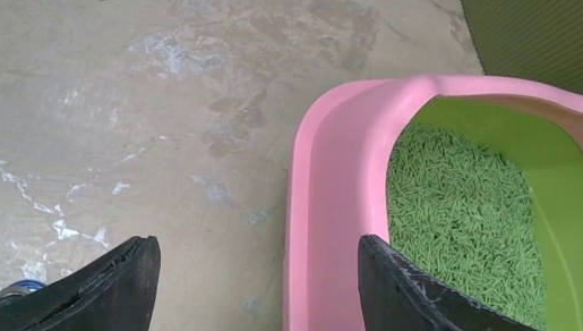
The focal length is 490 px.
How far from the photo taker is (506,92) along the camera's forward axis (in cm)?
31.4

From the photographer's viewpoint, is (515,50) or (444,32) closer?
(515,50)

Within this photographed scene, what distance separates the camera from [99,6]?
39.1 centimetres

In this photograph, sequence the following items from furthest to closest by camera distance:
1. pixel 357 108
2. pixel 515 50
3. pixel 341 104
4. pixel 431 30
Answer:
pixel 431 30 → pixel 515 50 → pixel 341 104 → pixel 357 108

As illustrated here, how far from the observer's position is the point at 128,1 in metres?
0.400

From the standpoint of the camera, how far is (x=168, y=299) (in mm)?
352

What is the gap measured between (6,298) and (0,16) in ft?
0.713

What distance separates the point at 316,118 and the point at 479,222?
0.617ft

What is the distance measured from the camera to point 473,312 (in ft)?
0.286

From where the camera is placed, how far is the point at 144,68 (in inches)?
15.35

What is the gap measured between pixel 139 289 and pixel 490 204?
0.375 metres

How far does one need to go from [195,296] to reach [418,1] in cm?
36.4

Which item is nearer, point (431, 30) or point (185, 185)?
point (185, 185)

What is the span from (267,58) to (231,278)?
0.191m

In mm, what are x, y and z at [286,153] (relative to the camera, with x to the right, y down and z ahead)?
(-4, -10, 412)

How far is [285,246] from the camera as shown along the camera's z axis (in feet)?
1.012

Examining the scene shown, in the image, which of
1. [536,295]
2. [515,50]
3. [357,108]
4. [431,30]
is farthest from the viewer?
[431,30]

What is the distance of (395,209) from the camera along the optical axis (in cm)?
40.0

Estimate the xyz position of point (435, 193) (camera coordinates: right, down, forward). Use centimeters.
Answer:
(12.1, 2.3, 41.3)

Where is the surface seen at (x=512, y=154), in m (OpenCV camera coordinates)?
(0.205, -0.010, 0.453)

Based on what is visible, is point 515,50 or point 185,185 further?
point 515,50

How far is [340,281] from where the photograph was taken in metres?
0.266

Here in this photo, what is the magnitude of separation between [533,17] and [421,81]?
0.232 meters
